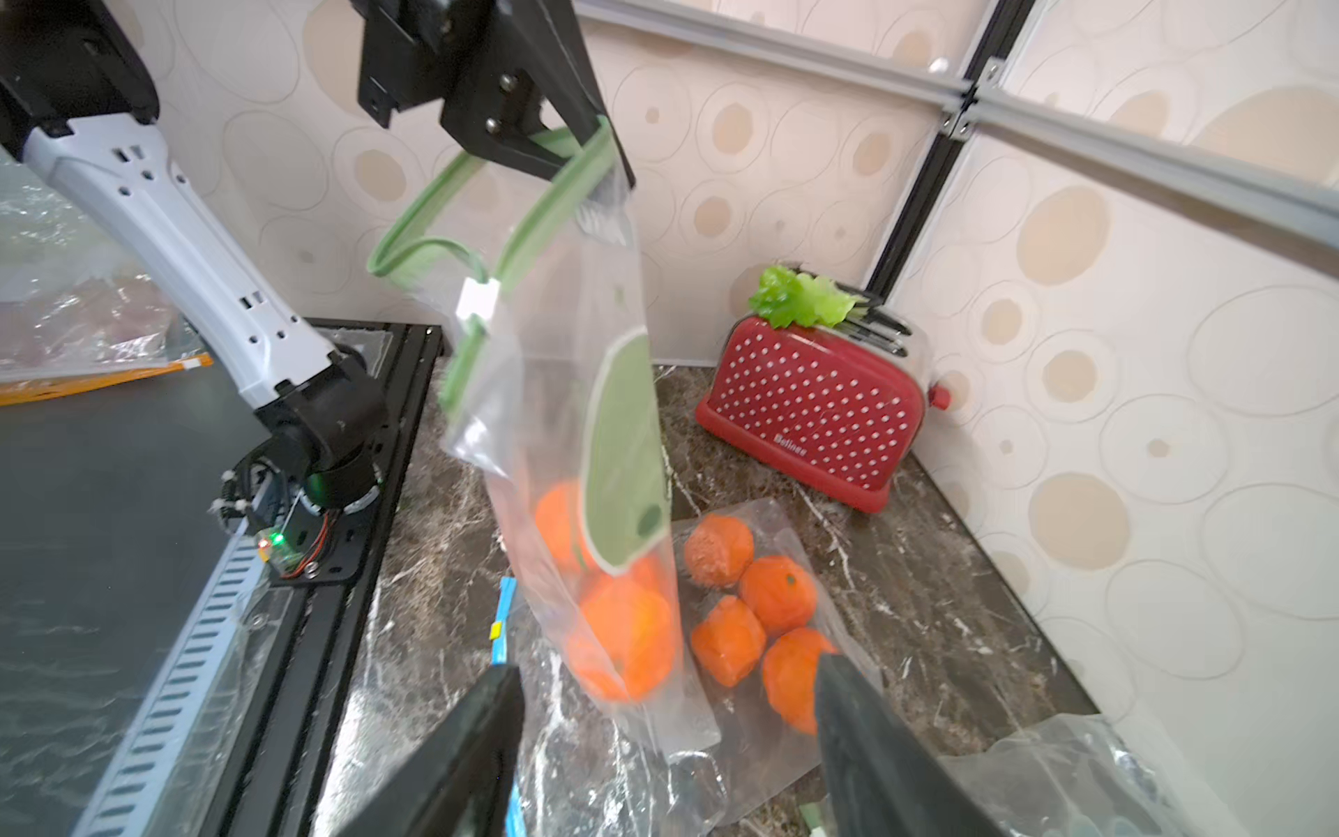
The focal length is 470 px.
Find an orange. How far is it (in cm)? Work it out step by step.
Pixel: (727, 640)
Edges: (704, 668), (754, 615)
Span in pixels = √((754 - 704)² + (668 - 615)²) = 73 px
Real span ≈ 6.1 cm
Depth = focal length × real span / span in pixels = 470 × 6.1 / 73 = 39.3 cm
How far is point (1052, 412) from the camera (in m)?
0.57
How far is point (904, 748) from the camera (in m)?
0.07
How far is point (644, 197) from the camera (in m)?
0.67
